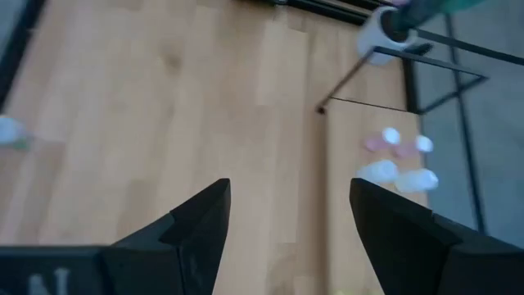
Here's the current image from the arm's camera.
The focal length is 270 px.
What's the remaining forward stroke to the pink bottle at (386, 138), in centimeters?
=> 30.3 centimeters from the fingertips.
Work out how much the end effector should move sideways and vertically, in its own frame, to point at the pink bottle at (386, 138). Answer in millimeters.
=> The sideways and vertical offset from the gripper's axis to the pink bottle at (386, 138) is 191 millimeters to the right and 84 millimeters down.
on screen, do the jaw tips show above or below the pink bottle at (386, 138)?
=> The jaw tips appear below the pink bottle at (386, 138) in the image.
